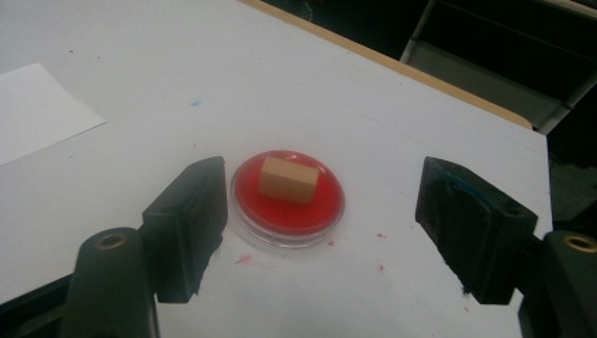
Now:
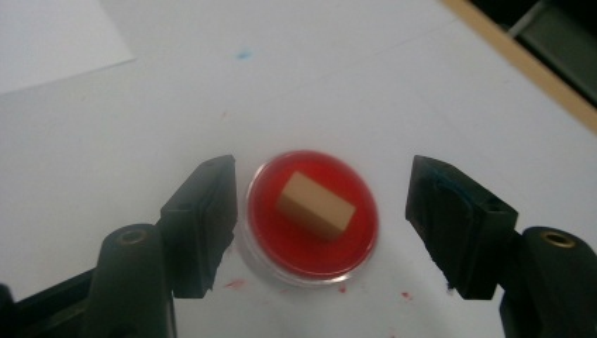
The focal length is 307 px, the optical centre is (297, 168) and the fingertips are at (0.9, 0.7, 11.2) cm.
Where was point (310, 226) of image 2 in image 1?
[289, 192]
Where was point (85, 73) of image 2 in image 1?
[67, 139]
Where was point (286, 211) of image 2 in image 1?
[267, 190]
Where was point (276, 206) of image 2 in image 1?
[259, 189]
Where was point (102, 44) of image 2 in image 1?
[75, 117]
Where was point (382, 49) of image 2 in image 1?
[302, 80]
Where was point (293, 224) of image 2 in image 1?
[276, 199]
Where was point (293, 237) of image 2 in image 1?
[279, 208]
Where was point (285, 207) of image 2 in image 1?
[266, 184]
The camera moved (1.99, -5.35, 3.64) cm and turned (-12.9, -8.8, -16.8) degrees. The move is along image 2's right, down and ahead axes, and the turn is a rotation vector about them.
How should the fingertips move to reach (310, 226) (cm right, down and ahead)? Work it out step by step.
Match in image 1: (289, 192)
Lens distortion: small
Corrected for the turn = (289, 192) rotated by (12.9, 8.8, 16.8) degrees = (340, 127)
Disparity in y = 127 − 226 = -99 px
Pixels from centre = 127 − 168 = -41 px
Depth = (focal length × move down − pixels from centre × move ahead) / disparity = (307 × (-5.35) − (-41) × 3.64) / (-99) = (-1642.45 − (-149.24)) / (-99) = -1493.21 / (-99) = 15.1 cm
Right of the camera = (x − centre x) × depth / focal length = (310 − 297) × 15.1 / 307 = 0.6 cm
Down from the camera = (y − centre y) × depth / focal length = (226 − 168) × 15.1 / 307 = 2.9 cm
Offset = (right, down, depth) − fingertips = (0.6, 2.9, 15.1) − (0.9, 0.7, 11.2) = (-0.3, 2.2, 3.9) cm
Between the fingers? no
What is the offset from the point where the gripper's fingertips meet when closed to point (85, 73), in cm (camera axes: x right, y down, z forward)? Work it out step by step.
Match in image 1: (67, 139)
Lens distortion: small
Corrected for the turn = (67, 139) rotated by (12.9, 8.8, 16.8) degrees = (147, 15)
Disparity in x = 147 − 85 = 62 px
Pixels from centre = 147 − 297 = -150 px
Depth = (focal length × move right − pixels from centre × move ahead) / disparity = (307 × 1.99 − (-150) × 3.64) / 62 = (610.93 − (-546)) / 62 = 1156.93 / 62 = 18.7 cm
Right of the camera ≈ -13.1 cm
Down from the camera ≈ -5.8 cm
Offset = (right, down, depth) − fingertips = (-13.1, -5.8, 18.7) − (0.9, 0.7, 11.2) = (-14.0, -6.5, 7.5) cm
Between the fingers? no
